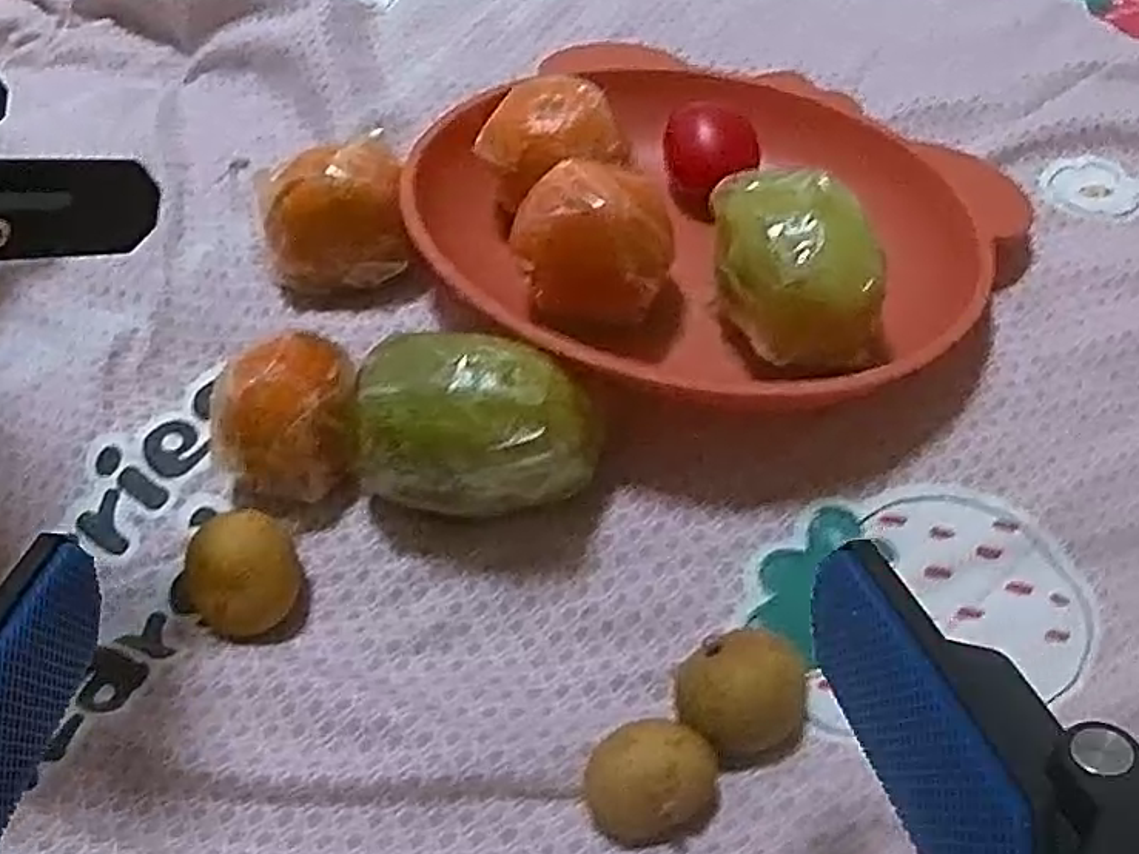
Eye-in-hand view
Direction in the image for moving the green fruit at (467, 424) to the orange bear-eared plate at (947, 216)? Answer up or down. up
Is the green fruit at (467, 424) narrow enough to fit between gripper fingers that open to 0.1 meters? Reply YES or NO. YES
Pretend the robot grabs the orange bear-eared plate at (947, 216) and brings it to the red tomato at (708, 139). Does the gripper carry it left or right in the frame? left
Which horizontal direction does the green fruit at (467, 424) take toward the orange bear-eared plate at (947, 216) in this image, right or left? right
Direction in the image for moving the red tomato at (708, 139) to the green fruit at (467, 424)? Answer up or down. down
